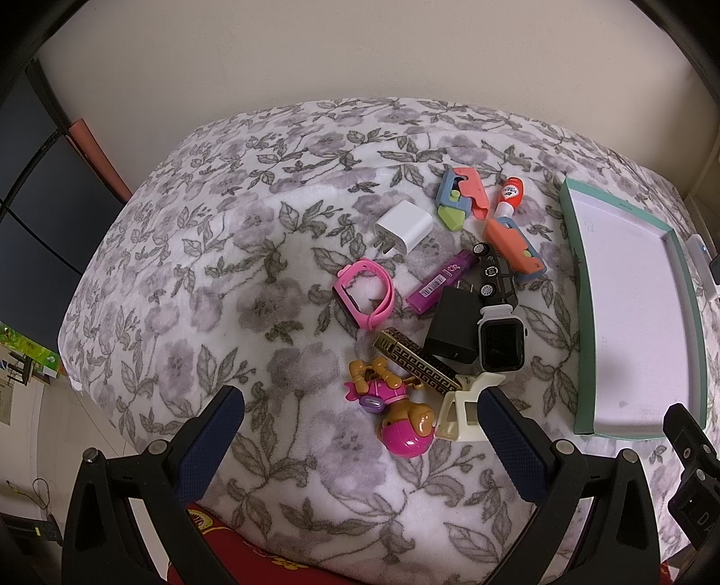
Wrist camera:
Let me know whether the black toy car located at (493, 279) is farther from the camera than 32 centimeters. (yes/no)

no

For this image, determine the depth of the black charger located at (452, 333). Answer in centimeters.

roughly 19.5 centimeters

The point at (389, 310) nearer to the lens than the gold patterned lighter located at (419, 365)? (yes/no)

no

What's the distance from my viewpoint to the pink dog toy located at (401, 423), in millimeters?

roughly 169 millimeters

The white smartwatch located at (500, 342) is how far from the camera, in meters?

roughly 0.171 meters

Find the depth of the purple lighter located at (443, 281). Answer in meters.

roughly 0.233 meters

